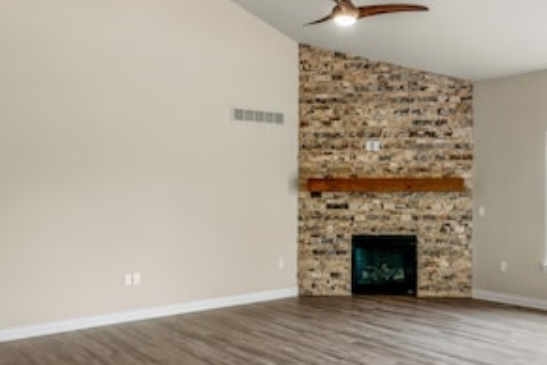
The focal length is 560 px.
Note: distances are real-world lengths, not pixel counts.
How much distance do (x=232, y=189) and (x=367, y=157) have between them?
6.16 ft

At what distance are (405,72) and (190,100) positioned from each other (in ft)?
9.30

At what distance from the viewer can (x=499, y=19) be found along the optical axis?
17.5 feet

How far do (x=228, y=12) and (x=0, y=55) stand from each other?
8.55ft

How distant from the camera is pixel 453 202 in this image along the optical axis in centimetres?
719

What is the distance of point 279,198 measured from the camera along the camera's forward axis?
23.9ft

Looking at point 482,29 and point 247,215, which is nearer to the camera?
point 482,29

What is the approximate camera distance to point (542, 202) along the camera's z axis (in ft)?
21.0

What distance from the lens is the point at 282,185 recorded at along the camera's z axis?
7.33 m

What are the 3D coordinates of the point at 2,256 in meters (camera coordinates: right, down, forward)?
(-2.49, 0.70, 5.39)

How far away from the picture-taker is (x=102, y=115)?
19.5ft

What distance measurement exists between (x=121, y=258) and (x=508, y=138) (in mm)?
4773

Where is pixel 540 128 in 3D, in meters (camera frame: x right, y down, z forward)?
(3.19, -0.63, 6.45)

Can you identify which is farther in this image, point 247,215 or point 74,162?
point 247,215

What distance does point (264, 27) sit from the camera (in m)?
7.20

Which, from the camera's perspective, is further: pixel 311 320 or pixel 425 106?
pixel 425 106

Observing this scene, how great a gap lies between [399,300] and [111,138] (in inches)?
155

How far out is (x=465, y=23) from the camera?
18.3ft

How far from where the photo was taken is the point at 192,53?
21.6 feet

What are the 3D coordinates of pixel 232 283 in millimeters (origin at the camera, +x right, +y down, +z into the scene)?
(-476, 1228, 6800)

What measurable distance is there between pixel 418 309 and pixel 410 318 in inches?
19.6
